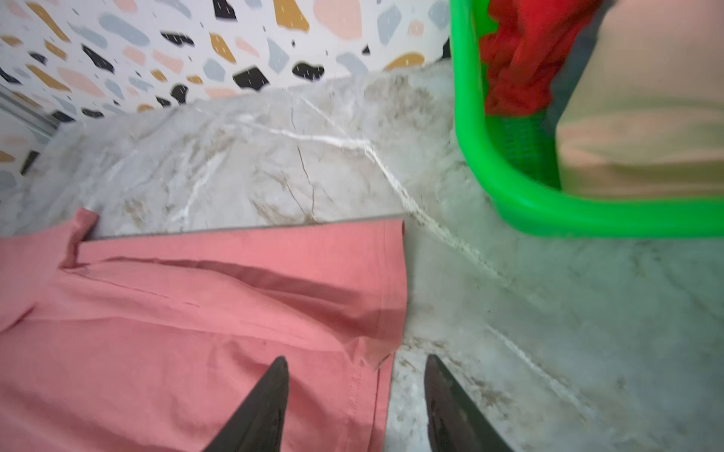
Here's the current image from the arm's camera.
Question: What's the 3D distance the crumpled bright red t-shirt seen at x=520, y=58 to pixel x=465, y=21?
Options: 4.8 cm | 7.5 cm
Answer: 4.8 cm

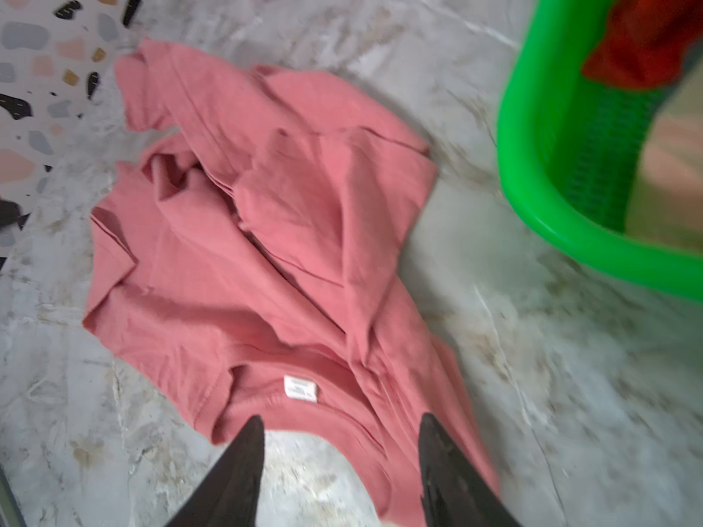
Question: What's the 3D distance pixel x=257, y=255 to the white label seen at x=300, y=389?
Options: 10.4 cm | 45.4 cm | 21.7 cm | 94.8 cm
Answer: 10.4 cm

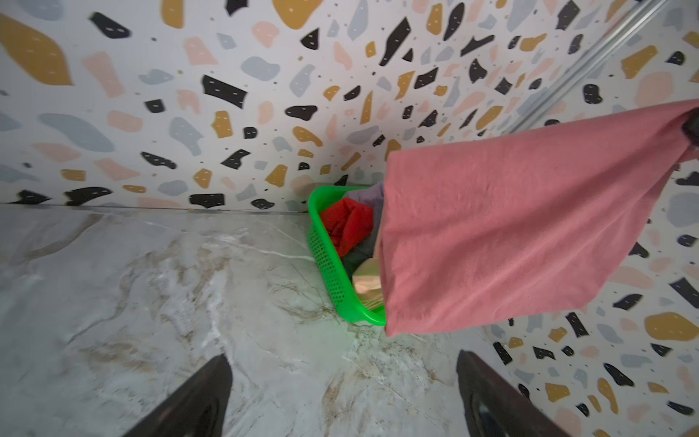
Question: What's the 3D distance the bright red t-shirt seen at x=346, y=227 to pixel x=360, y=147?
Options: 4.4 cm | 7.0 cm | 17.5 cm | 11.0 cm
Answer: 17.5 cm

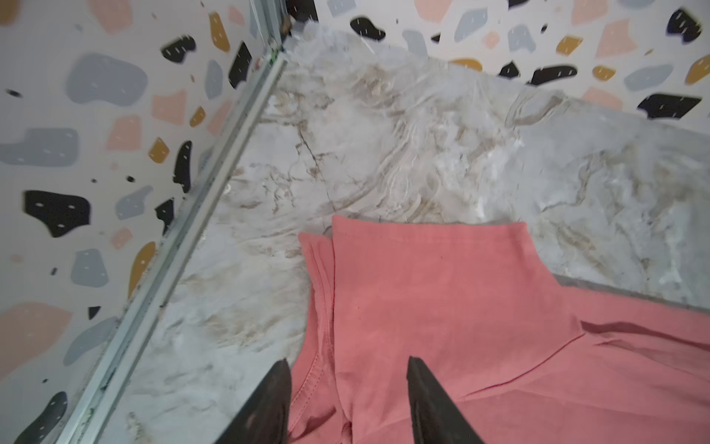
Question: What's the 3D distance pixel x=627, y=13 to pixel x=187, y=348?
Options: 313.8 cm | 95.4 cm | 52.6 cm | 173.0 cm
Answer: 52.6 cm

